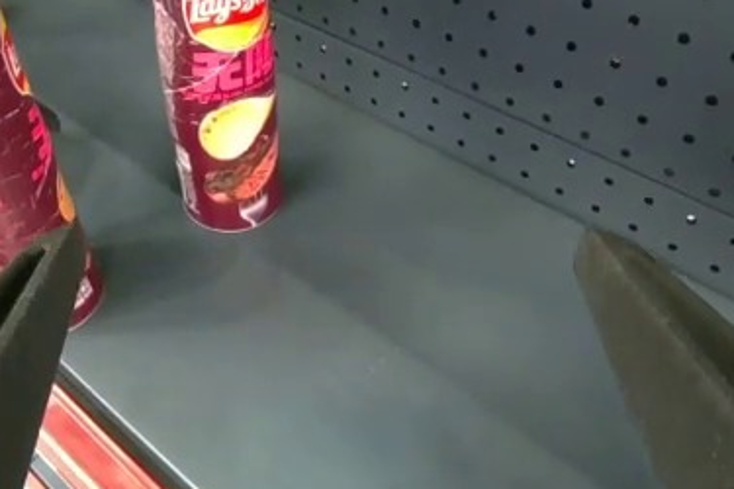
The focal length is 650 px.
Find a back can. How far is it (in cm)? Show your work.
Location: (222, 75)
Endpoints: (162, 75), (275, 68)
Size in the image = √((275 - 162)² + (75 - 68)²) = 113 px
Physical size ≈ 5.8 cm
Depth = focal length · physical size / size in the image = 650 · 5.8 / 113 = 33.4 cm
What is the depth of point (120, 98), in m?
0.51
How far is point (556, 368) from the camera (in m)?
0.34
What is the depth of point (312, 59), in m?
0.49
